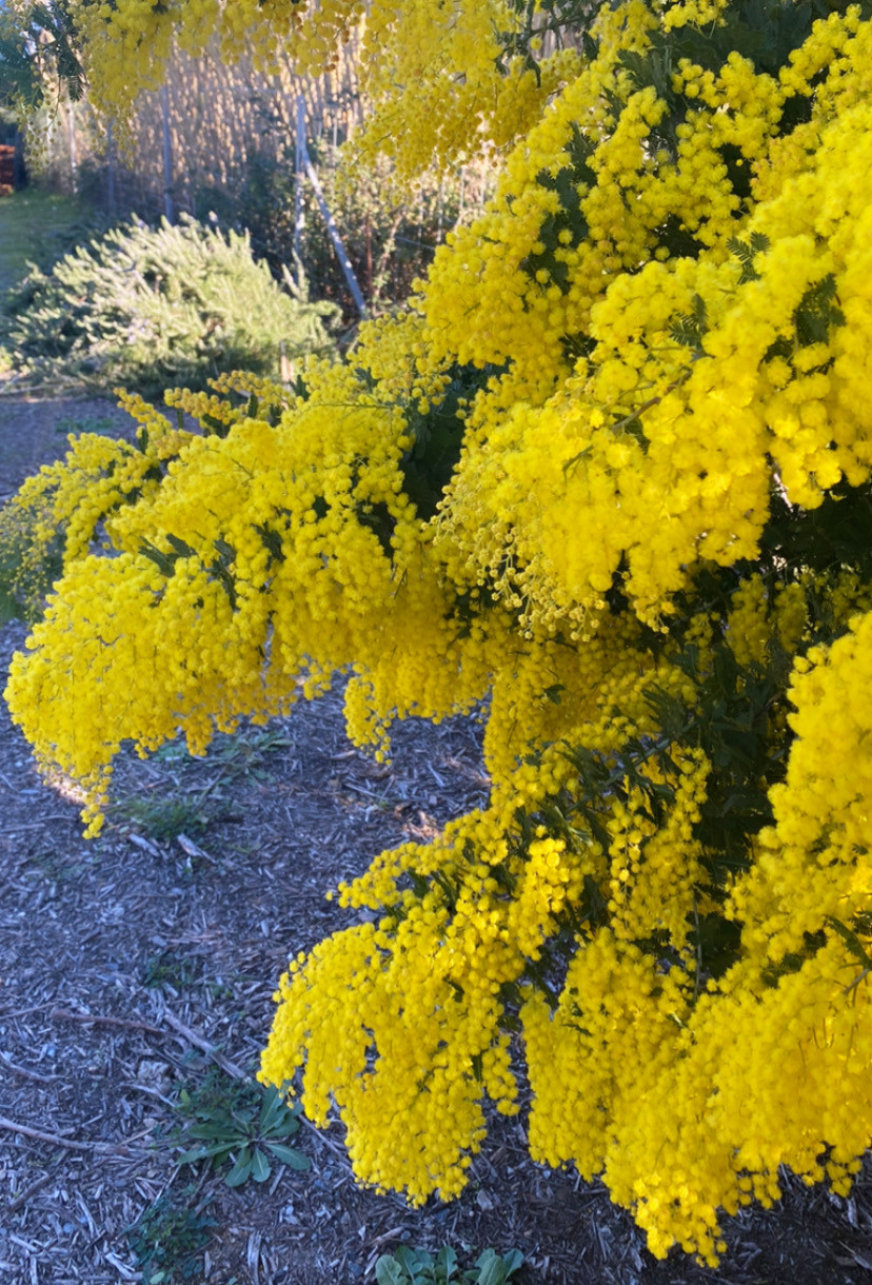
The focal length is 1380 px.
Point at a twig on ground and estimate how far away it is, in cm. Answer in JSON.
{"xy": [105, 1021], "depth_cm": 220.5}
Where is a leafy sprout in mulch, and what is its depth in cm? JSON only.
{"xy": [238, 1128], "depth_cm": 202.7}
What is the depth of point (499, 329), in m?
1.321
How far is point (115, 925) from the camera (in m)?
2.382
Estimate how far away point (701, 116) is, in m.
1.312
